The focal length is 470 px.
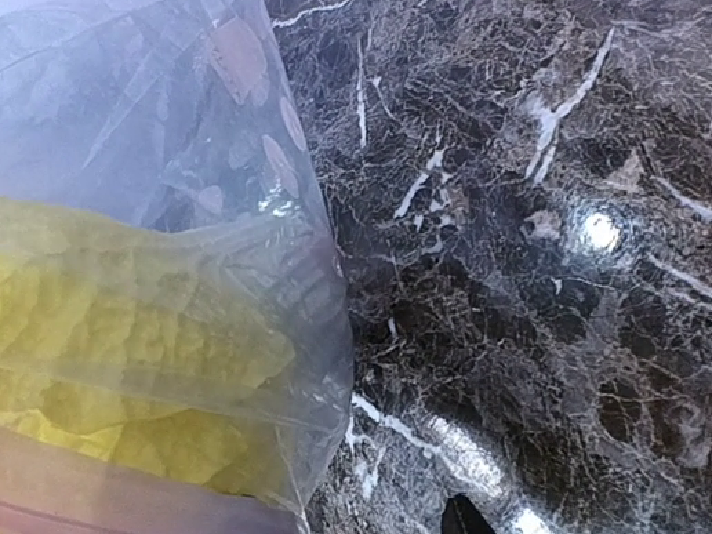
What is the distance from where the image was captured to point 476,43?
0.202m

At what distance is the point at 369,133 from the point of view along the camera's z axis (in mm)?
254

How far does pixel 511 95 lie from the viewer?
181 millimetres

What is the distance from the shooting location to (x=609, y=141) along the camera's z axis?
144 millimetres

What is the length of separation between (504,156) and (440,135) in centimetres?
3.9

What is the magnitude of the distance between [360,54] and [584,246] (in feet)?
0.642

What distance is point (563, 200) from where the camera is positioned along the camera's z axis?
15.6 centimetres

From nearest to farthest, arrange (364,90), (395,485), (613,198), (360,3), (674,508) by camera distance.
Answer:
(674,508), (613,198), (395,485), (364,90), (360,3)

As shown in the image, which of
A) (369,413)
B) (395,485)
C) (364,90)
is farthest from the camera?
(364,90)

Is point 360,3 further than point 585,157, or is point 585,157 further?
point 360,3

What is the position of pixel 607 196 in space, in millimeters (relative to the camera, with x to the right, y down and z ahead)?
(85, -24, 143)

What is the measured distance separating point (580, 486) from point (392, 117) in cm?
19.2

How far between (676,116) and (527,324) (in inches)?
3.52

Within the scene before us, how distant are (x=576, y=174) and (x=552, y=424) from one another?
0.285 feet

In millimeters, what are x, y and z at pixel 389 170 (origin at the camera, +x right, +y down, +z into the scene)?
(17, -48, 233)

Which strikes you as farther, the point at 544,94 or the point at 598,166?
the point at 544,94

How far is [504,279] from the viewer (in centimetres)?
17.0

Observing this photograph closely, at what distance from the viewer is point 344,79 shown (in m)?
0.284

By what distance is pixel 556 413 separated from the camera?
0.142 m

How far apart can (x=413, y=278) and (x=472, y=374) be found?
53 millimetres

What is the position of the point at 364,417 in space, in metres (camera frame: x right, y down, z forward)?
(0.004, 0.070, 0.213)

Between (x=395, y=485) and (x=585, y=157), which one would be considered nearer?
(x=585, y=157)

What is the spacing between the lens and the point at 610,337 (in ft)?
0.438
